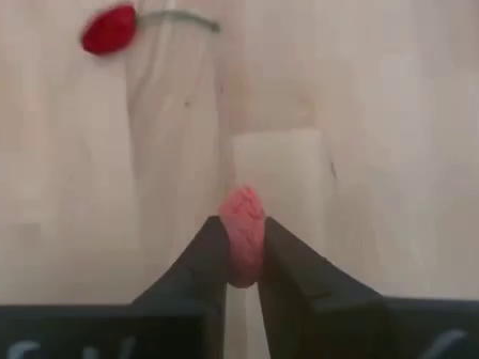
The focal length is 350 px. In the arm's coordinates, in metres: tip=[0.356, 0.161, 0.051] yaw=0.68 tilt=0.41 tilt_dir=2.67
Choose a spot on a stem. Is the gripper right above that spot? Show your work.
Stem: pixel (180, 15)
Going straight down, the gripper lands at: (252, 207)
Gap right in the image ≈ -0.037 m
Gap up in the image ≈ 0.096 m
Image right, in the arm's axes = (cos(yaw), sin(yaw)) = (cos(0.68), sin(0.68)) = (0.778, 0.629)
Image up, in the arm's axes = (-sin(yaw), cos(yaw)) = (-0.629, 0.778)
Move = gap right × image right + gap up × image up = -0.037 × (0.778, 0.629) + 0.096 × (-0.629, 0.778) = (-0.089, 0.051) m
New position = tip + move = (0.356, 0.161) + (-0.089, 0.051) = (0.267, 0.212) m
Length of the move = √((-0.089)² + 0.051²) = 0.103 m
Lined up (within 0.02 m)? 0.103 ≥ 0.02, so no
